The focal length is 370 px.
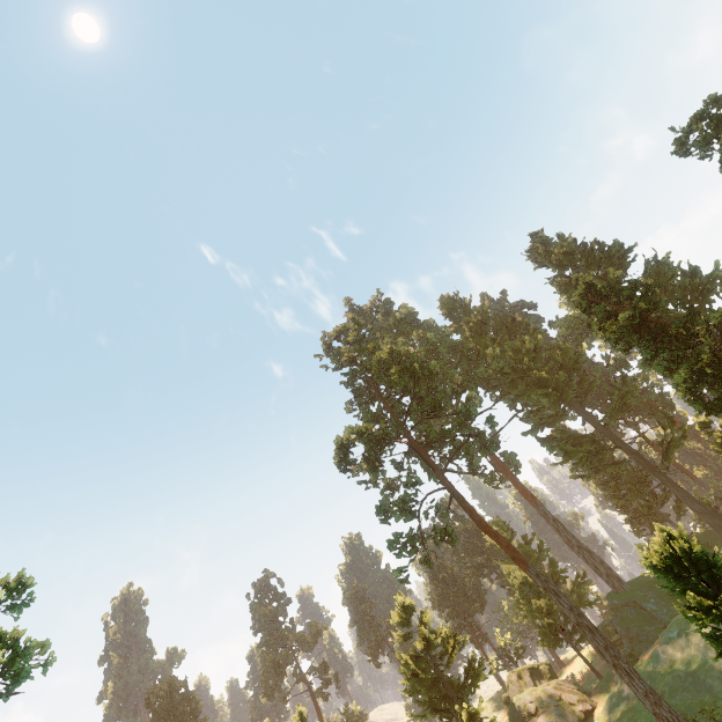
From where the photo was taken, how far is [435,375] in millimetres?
44587

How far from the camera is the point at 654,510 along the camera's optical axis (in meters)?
52.0

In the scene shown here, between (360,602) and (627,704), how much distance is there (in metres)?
50.2

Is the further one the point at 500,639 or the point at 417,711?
the point at 417,711

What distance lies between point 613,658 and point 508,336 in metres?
42.0

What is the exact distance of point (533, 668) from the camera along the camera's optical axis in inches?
1670

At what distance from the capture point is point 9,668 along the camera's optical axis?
13649 millimetres

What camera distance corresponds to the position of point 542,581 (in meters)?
29.3

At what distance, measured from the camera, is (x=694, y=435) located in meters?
51.9

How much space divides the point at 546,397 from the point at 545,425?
7.08 metres

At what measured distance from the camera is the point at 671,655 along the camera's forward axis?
29.1 m

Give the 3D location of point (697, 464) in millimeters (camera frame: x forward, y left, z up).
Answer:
(66401, -60805, -18732)

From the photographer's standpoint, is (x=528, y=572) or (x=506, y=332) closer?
(x=528, y=572)

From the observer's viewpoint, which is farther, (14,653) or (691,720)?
(691,720)

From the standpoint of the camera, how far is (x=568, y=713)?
31.2 metres

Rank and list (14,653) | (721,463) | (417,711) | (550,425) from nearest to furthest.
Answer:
(14,653)
(550,425)
(721,463)
(417,711)

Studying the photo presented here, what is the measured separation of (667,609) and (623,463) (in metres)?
16.4

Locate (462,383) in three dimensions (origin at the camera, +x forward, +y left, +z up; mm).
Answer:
(52950, -14586, -3255)

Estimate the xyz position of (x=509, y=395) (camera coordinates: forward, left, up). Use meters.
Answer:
(54.98, -22.23, -5.11)

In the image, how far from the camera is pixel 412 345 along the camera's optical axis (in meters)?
61.3

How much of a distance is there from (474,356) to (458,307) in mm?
14625

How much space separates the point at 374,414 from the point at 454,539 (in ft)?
53.8

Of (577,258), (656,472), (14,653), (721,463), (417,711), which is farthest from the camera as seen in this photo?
(417,711)
